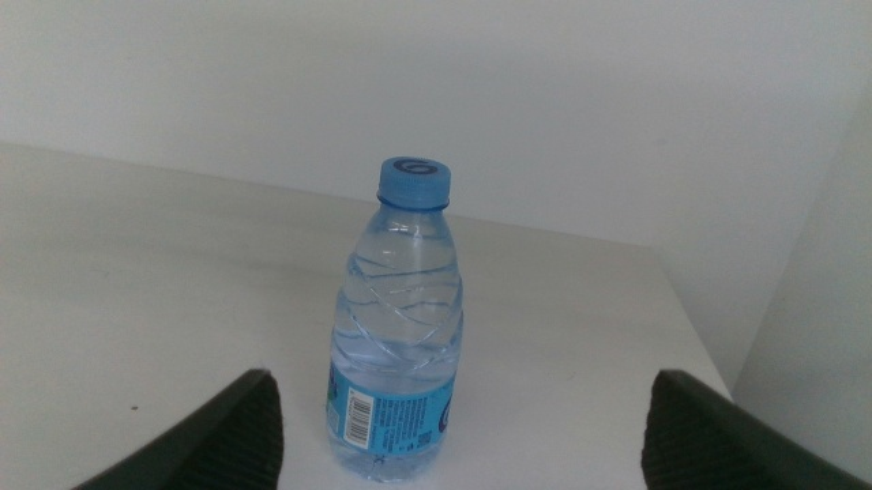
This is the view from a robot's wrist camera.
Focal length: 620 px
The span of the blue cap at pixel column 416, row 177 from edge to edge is 3 cm.
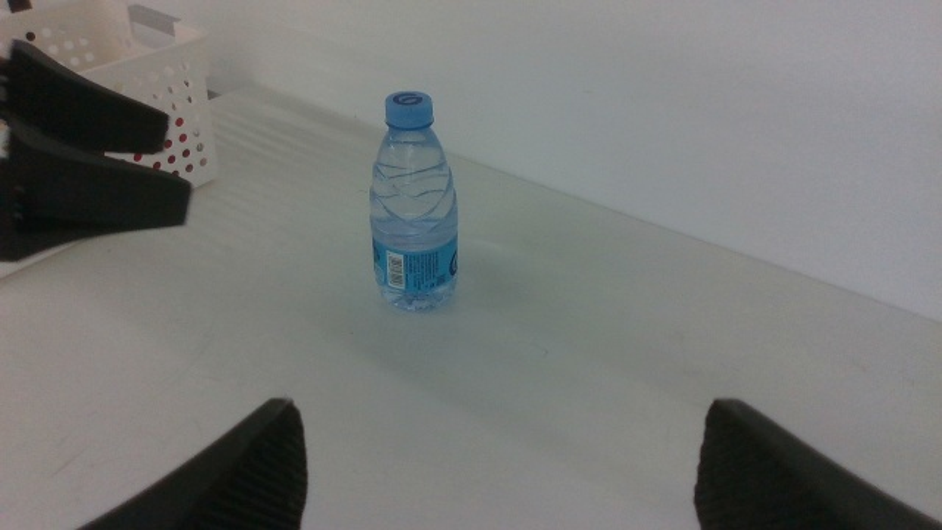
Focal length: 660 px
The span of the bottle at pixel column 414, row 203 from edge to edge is 6 cm.
